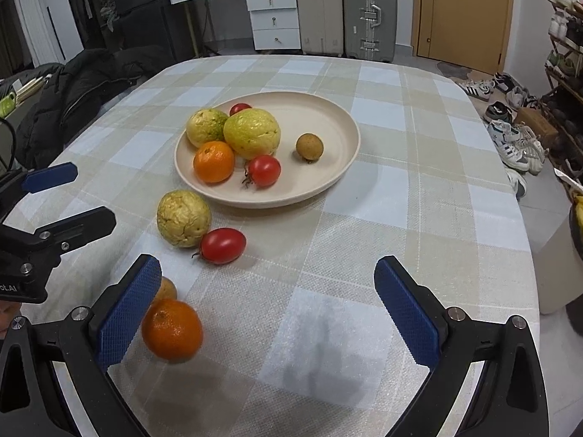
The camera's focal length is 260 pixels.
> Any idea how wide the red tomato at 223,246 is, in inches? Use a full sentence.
The breadth of the red tomato at 223,246 is about 1.4in.
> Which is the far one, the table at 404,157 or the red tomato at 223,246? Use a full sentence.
Of the pair the table at 404,157 and the red tomato at 223,246, the one farther out is the table.
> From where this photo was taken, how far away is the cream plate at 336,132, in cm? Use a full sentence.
The depth of the cream plate at 336,132 is 29.2cm.
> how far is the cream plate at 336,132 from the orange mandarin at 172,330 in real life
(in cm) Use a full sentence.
A straight line from the orange mandarin at 172,330 to the cream plate at 336,132 would be 26.0cm long.
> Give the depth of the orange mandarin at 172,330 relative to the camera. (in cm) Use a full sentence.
In camera coordinates, the orange mandarin at 172,330 has a depth of 13.1cm.
